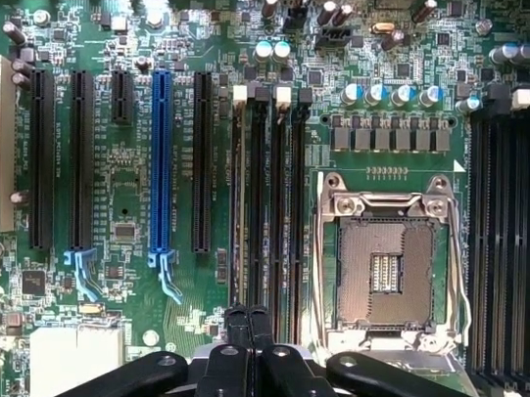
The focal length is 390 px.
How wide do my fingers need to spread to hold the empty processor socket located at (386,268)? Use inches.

1.9in

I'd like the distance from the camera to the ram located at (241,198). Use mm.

196mm

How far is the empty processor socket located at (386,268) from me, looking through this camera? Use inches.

7.8in

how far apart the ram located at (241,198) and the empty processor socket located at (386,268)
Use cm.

8.3cm

